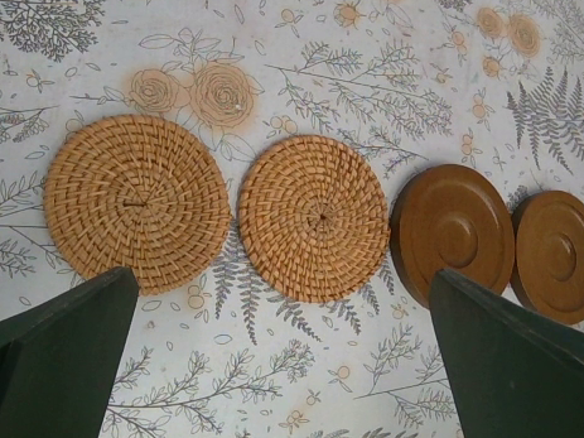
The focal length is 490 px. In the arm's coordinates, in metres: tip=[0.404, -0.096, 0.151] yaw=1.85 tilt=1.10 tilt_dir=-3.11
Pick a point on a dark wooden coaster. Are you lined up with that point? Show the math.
Dark wooden coaster: at (450, 222)
Spot straight below the gripper: (178, 289)
Offset right in the image ≈ 0.193 m
Offset up in the image ≈ 0.050 m
Image right, in the arm's axes = (cos(yaw), sin(yaw)) = (cos(1.85), sin(1.85)) = (-0.276, 0.961)
Image up, in the arm's axes = (-sin(yaw), cos(yaw)) = (-0.961, -0.276)
Move = offset right * image right + offset up * image up = 0.193 * (-0.276, 0.961) + 0.050 * (-0.961, -0.276) = (-0.101, 0.172) m
Target = tip + move = (0.404, -0.096) + (-0.101, 0.172) = (0.303, 0.076) m
Length of the move = sqrt((-0.101)^2 + 0.172^2) = 0.199 m
Lined up (within 0.02 m)? 0.199 >= 0.02, so no
